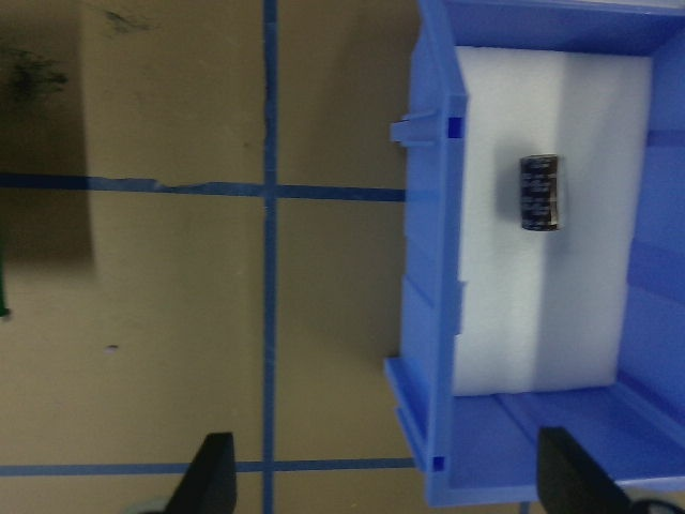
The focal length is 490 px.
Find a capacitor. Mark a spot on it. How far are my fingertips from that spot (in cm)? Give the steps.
Where the fingertips would meet: pixel (382, 439), depth: about 16.0 cm
Capacitor: pixel (538, 168), depth: about 36.0 cm
Forward = object depth - fingertip depth = 36.0 - 16.0 = 20.0 cm
Right of the fingertips: about 12.8 cm
Down from the fingertips: about -12.2 cm
Total distance = sqrt(forward^2 + right^2 + down^2) = sqrt(20.0^2 + 12.8^2 + (-12.2)^2) = 26.7 cm
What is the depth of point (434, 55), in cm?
26.0
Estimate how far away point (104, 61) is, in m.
0.344
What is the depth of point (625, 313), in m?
0.418
